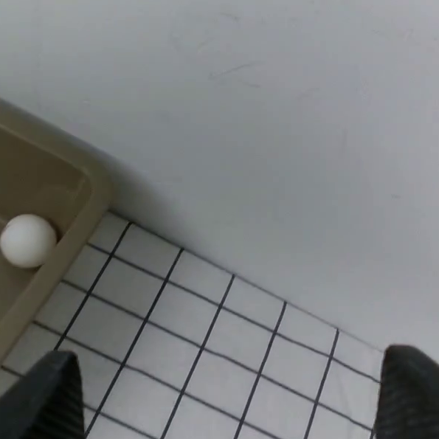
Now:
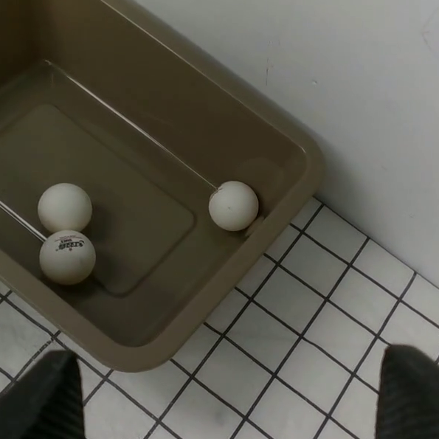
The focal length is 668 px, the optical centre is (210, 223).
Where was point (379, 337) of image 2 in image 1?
[204, 349]
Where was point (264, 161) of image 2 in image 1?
[52, 189]
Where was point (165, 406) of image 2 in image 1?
out of view
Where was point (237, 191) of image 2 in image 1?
[29, 224]
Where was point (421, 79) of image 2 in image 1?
[186, 82]
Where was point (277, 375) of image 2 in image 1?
[101, 411]
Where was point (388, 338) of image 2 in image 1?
[213, 348]
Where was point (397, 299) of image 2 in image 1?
[217, 306]
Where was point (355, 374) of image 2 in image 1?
[184, 392]
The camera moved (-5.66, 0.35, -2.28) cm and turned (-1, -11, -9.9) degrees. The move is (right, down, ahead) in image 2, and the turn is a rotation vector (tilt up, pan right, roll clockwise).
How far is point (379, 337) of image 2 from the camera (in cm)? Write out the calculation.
Same point in image 1: (204, 349)
Lens distortion: small
Corrected for the turn = (204, 349) rotated by (1, 11, 9.9) degrees = (312, 347)
Disparity in x = 312 - 379 = -67 px
Pixels from centre = 312 - 210 = 102 px
Depth = (focal length * move right - pixels from centre * move ahead) / disparity = (668 * (-5.66) - 102 * (-2.28)) / (-67) = (-3780.88 - (-232.56)) / (-67) = -3548.32 / (-67) = 53.0 cm
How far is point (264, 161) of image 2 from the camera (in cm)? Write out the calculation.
Same point in image 1: (52, 189)
Lens distortion: small
Corrected for the turn = (52, 189) rotated by (1, 11, 9.9) degrees = (191, 163)
Disparity in x = 191 - 264 = -73 px
Pixels from centre = 191 - 210 = -19 px
Depth = (focal length * move right - pixels from centre * move ahead) / disparity = (668 * (-5.66) - (-19) * (-2.28)) / (-73) = (-3780.88 - 43.32) / (-73) = -3824.2 / (-73) = 52.4 cm
